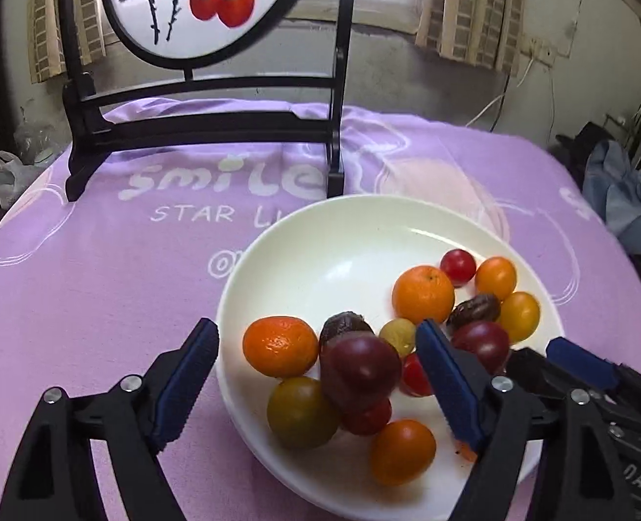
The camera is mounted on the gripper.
- Depth of the white plate at (x=321, y=246) from the viewer (centimeters)?
- 24.5 centimetres.
- So how far away from us is the purple cloth at (x=75, y=295) in this picture (centimeters)?
- 19.9 centimetres.
- Any idea how far the purple cloth at (x=75, y=295) is from the white plate at (x=321, y=246) (centimeters)?
- 22.5 centimetres.
- Find the distance between point (x=234, y=190) and point (x=507, y=442). Use centimeters.
- 30.4 centimetres.
- From point (x=355, y=122), how far is point (x=217, y=248) (centimeters)?
- 29.7 centimetres.
